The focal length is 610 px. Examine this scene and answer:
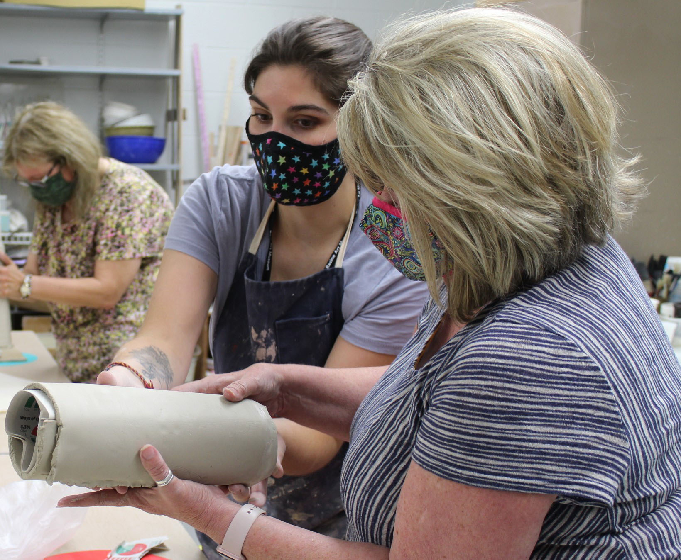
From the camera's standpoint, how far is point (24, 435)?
0.85 m

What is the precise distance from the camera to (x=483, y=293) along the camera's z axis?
0.76 m

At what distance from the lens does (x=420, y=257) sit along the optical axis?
770 mm

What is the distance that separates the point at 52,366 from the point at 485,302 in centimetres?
202

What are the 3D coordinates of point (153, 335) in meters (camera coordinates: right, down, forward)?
(-0.41, 0.12, 1.33)

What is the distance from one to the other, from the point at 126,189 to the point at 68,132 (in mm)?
294

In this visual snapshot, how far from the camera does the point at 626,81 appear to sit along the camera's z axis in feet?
6.66

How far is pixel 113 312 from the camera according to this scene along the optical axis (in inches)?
92.1

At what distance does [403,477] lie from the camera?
77 cm

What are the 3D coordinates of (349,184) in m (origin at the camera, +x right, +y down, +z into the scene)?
(0.02, -0.22, 1.42)

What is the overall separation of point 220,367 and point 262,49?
2.45ft

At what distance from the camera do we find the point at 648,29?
199 centimetres

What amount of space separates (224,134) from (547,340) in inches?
142

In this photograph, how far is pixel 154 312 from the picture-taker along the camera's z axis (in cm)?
135

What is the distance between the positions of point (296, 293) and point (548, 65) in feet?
2.58

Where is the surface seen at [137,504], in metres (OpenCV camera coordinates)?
(-0.30, 0.33, 0.90)

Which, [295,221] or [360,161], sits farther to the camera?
[295,221]

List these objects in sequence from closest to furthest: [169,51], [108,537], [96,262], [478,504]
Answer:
1. [478,504]
2. [108,537]
3. [96,262]
4. [169,51]

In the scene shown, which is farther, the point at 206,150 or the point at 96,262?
the point at 206,150

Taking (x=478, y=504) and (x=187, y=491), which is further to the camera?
(x=187, y=491)

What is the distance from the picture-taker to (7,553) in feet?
3.44

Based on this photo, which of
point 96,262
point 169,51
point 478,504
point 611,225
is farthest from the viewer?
point 169,51

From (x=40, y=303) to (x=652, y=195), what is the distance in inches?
117
